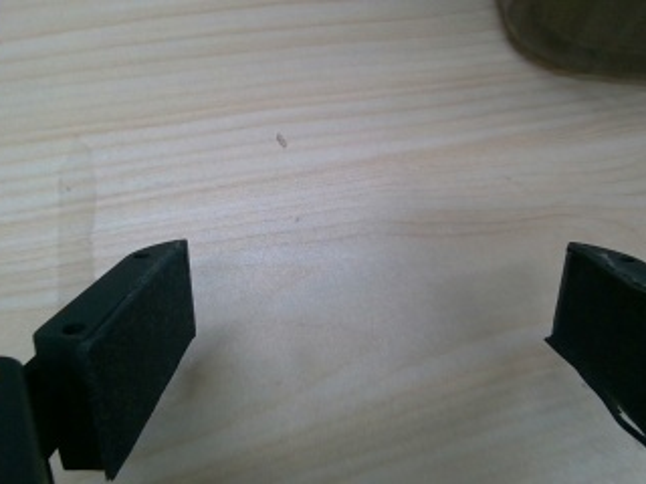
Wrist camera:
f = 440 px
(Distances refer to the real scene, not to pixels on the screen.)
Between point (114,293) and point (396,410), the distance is 6.7 cm.
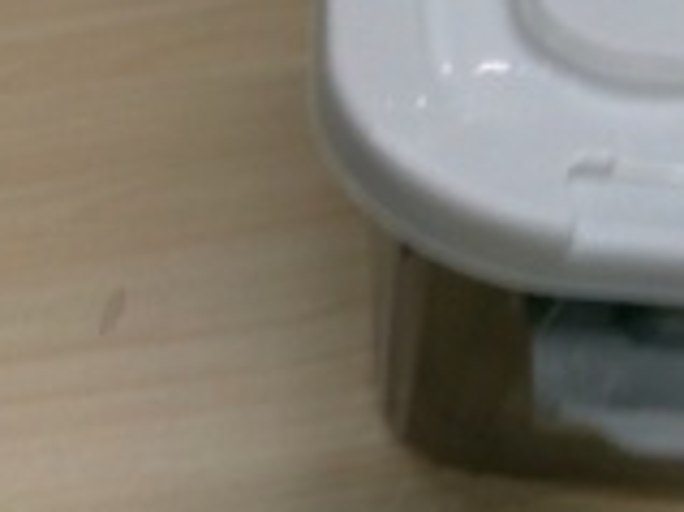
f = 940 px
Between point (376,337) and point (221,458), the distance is 5.8 cm.
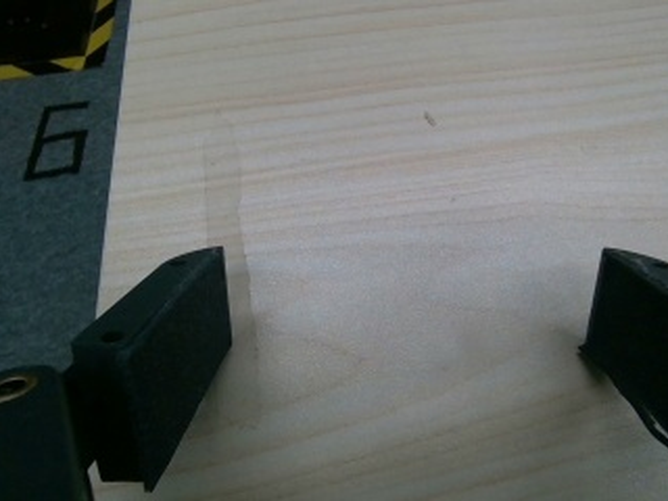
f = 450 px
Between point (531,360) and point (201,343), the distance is 7.0 cm.
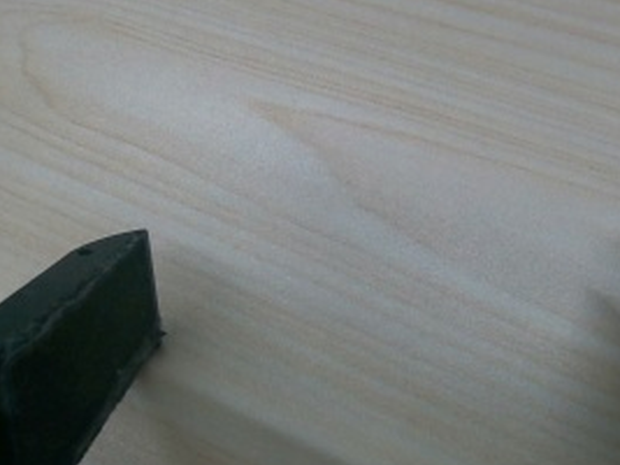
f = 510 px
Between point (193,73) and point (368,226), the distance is 6.2 cm.
